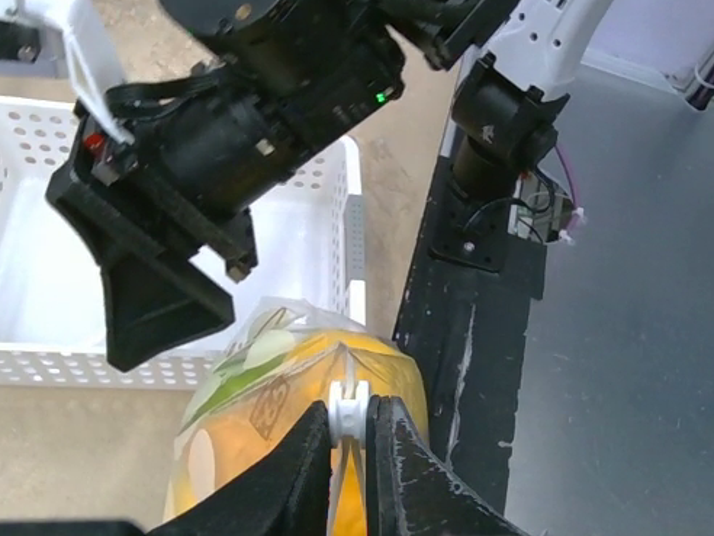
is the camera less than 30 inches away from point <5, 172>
yes
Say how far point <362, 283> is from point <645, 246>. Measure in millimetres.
339 millimetres
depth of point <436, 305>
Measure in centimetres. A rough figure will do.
Roughly 54 centimetres.
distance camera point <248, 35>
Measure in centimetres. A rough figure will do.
Roughly 22 centimetres from the viewpoint.
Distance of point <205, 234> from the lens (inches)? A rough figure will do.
Approximately 12 inches.
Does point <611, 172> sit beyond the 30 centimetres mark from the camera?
yes
